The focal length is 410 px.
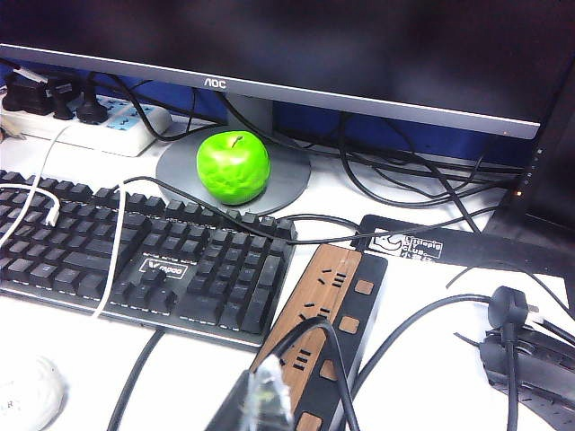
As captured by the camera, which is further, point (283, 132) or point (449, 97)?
point (283, 132)

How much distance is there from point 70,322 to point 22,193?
0.16m

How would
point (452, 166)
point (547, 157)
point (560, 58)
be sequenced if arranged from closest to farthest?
point (560, 58), point (547, 157), point (452, 166)

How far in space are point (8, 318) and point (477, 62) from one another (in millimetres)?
460

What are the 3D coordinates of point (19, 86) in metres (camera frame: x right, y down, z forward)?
(-0.365, -0.170, 0.546)

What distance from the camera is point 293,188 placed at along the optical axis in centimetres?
49.9

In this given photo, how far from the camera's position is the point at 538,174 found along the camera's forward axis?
1.331 ft

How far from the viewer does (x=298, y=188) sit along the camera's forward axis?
19.67 inches

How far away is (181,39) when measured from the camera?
1.321 ft

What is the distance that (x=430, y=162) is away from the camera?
0.53m

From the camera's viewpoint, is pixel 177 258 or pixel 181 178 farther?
pixel 181 178

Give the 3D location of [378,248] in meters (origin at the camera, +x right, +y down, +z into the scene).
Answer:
(0.092, 0.037, 0.438)

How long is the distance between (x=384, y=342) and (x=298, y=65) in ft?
0.86

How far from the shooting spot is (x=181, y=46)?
0.41 meters

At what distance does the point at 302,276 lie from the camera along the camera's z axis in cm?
36.9

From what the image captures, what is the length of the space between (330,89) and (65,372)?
334 millimetres

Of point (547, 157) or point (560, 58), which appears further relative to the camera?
point (547, 157)

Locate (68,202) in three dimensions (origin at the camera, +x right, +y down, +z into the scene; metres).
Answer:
(-0.232, -0.012, 0.425)

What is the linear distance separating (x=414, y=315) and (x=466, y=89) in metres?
0.20

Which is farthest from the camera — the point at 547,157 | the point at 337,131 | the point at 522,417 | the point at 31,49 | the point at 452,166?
the point at 337,131

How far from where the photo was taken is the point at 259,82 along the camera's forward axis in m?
0.41

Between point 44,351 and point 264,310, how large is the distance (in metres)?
0.18

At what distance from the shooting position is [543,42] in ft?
1.06
